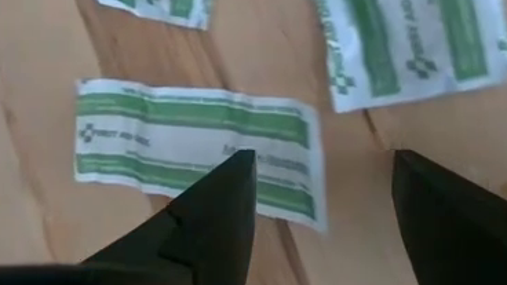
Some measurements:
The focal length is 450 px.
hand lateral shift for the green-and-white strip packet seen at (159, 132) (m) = left by 0.047
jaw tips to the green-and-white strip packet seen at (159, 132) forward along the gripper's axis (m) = 0.021
